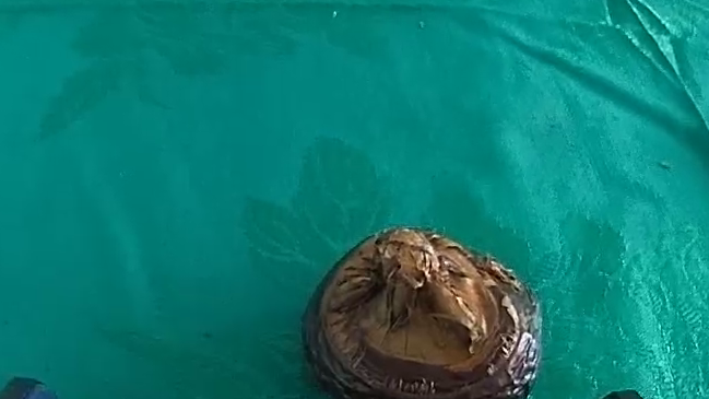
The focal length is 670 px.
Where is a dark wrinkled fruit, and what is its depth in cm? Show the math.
Pixel: (424, 332)
Opposite edges: (320, 284), (529, 389)
Apparent size = √((529 - 320)² + (389 - 284)²) = 234 px
True size ≈ 3.8 cm
Distance = focal length · true size / apparent size = 670 · 3.8 / 234 = 10.9 cm
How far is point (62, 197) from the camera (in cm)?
14.4
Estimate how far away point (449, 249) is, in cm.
10.9
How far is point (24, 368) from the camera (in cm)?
11.8
